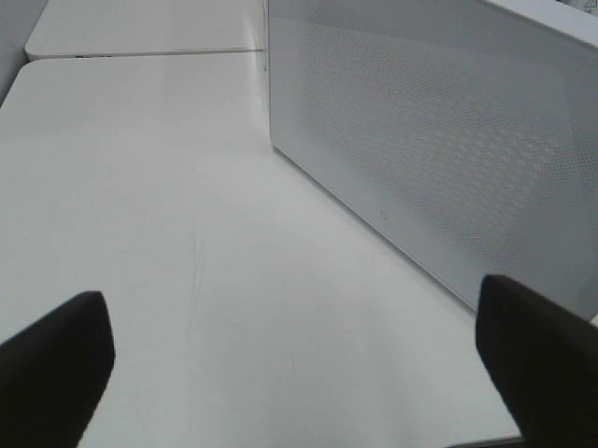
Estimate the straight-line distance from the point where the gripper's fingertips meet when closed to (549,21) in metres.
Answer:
0.223

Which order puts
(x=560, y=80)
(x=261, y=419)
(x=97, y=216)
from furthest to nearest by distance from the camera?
(x=97, y=216) → (x=261, y=419) → (x=560, y=80)

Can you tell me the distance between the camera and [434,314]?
1.343 ft

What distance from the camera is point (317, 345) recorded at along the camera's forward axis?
1.274 feet

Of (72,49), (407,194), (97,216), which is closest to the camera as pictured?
(407,194)

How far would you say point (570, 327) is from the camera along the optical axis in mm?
91

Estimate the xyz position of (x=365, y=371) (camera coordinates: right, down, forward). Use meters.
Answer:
(0.055, 0.135, 0.374)

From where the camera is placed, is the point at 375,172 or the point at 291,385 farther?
the point at 375,172

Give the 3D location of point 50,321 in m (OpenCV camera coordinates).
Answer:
(-0.052, 0.025, 0.099)

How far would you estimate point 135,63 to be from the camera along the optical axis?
0.677 metres

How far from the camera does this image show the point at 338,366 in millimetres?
377

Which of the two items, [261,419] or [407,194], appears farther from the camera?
[407,194]

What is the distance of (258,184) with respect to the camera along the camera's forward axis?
1.690ft

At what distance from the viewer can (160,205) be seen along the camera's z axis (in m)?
0.493

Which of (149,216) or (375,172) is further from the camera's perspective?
(149,216)

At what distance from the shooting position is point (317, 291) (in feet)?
1.387

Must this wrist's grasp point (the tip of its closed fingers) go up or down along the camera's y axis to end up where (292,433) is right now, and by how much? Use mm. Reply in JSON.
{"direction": "down", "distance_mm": 138}

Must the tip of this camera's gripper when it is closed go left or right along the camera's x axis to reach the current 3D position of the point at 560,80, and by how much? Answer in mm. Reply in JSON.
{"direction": "right", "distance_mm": 142}

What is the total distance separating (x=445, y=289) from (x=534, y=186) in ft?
0.524

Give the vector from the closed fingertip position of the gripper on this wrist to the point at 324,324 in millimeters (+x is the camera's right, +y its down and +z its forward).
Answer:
(24, 73, 281)

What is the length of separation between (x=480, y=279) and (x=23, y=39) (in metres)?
0.720

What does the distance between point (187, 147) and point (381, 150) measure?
0.260 meters

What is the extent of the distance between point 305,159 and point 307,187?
3.2cm

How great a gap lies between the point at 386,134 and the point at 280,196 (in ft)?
0.519

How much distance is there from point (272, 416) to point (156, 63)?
52.7 cm

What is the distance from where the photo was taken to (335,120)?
427 mm

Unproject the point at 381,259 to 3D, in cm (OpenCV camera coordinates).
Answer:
(8.2, 5.5, 44.7)
